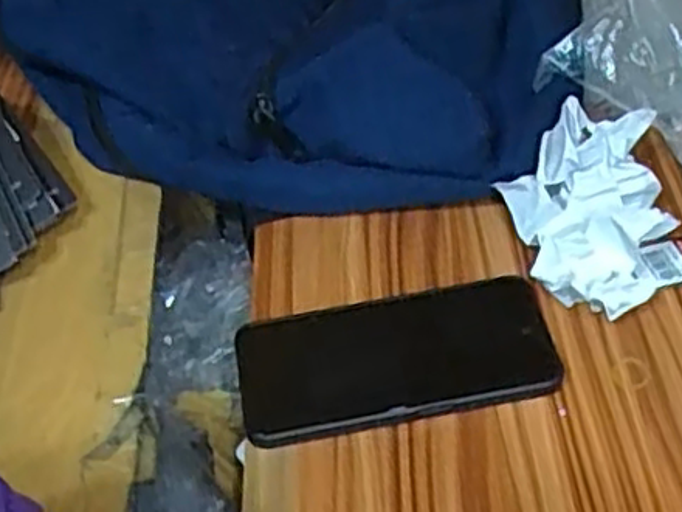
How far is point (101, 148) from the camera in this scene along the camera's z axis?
0.65m

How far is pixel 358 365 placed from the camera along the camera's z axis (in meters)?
0.50

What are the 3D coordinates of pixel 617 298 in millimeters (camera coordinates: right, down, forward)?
(152, 23, 507)

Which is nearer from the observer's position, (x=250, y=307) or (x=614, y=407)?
(x=614, y=407)

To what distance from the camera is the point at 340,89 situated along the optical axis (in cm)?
56.3

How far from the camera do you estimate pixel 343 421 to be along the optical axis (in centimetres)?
48.3

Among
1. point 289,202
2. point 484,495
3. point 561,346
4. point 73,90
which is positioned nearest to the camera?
point 484,495

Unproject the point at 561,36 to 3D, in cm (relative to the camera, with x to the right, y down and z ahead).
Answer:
(12.8, -12.7, 53.6)

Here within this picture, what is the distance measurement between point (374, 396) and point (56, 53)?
354mm

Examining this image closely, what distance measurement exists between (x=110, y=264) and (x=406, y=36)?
232 millimetres

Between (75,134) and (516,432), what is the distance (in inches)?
15.05

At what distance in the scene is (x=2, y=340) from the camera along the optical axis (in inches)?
21.55

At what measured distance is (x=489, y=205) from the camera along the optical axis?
23.03 inches

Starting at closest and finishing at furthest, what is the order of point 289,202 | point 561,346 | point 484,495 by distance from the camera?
point 484,495
point 561,346
point 289,202

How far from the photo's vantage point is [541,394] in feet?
1.61

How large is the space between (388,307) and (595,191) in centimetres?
14.4

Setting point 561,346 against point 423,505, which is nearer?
point 423,505

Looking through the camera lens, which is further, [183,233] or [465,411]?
[183,233]

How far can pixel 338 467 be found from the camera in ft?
1.57

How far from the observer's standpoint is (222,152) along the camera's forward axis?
0.60 meters

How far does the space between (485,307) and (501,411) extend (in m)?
0.06

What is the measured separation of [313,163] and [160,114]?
11.0 cm

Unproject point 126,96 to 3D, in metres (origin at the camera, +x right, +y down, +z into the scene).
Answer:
(-0.144, -0.106, 0.621)
